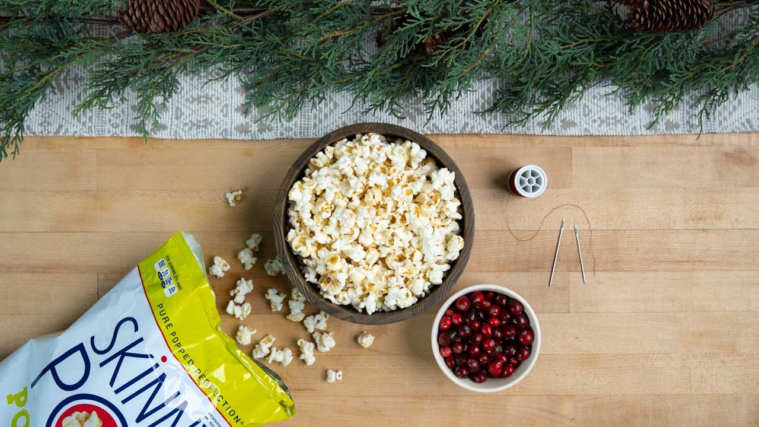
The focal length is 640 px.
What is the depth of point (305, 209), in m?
0.620
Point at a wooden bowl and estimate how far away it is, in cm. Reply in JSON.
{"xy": [295, 260], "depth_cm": 64.0}
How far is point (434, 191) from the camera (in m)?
0.625
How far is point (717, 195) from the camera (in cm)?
71.3
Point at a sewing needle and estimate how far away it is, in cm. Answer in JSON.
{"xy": [557, 252], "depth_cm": 70.9}
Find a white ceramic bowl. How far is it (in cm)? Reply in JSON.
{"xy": [490, 381], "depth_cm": 66.7}
